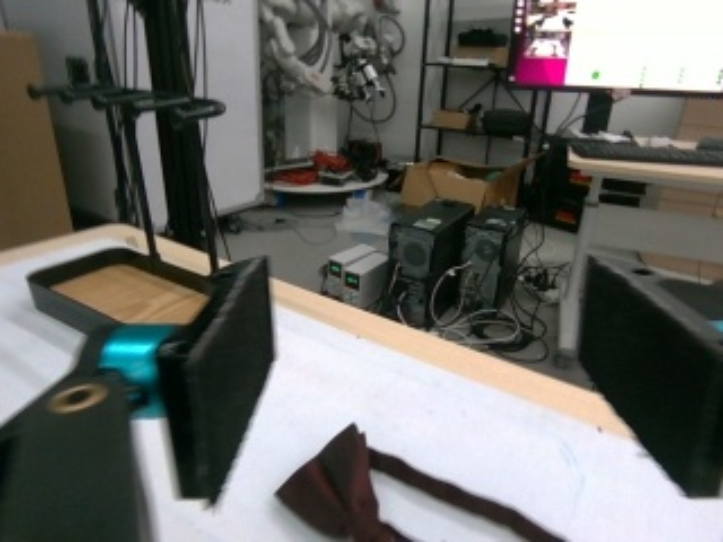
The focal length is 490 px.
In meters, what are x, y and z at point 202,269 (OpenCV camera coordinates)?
(-0.186, -0.001, 0.581)

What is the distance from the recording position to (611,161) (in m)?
1.222

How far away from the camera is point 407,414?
0.337 metres

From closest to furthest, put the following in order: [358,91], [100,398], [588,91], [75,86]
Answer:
[100,398], [75,86], [588,91], [358,91]

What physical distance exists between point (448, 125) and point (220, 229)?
1.547 metres

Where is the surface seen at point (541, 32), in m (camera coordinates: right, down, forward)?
(0.546, -0.725, 1.469)

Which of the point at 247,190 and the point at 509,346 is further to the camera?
the point at 247,190

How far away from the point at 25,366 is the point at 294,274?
178.1 centimetres

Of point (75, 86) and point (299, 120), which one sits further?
point (299, 120)

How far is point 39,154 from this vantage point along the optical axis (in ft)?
5.952

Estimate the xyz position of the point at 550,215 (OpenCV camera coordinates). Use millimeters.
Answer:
(1081, -317, 2781)

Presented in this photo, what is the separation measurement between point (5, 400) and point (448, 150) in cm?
335.4

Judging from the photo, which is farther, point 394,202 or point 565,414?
point 394,202

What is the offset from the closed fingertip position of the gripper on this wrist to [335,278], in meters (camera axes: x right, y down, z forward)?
(-0.109, 0.024, 1.768)

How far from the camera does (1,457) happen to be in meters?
0.060

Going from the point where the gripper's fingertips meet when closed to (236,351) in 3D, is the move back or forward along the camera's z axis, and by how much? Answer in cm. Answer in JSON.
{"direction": "back", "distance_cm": 2.7}

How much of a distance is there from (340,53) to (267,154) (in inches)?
31.55

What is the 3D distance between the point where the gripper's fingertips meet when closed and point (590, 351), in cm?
3.9

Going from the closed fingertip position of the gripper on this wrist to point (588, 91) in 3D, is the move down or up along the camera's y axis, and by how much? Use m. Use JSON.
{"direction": "up", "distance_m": 0.560}

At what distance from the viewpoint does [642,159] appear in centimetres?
122.7

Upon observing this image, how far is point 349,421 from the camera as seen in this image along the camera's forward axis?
1.084ft

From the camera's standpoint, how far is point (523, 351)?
160.5 cm

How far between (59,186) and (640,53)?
6.728 ft

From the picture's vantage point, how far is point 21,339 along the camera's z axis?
411mm

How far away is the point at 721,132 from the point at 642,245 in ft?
2.679

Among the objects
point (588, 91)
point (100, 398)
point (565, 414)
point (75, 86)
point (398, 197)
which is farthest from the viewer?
point (398, 197)

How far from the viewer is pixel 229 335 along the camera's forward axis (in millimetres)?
82
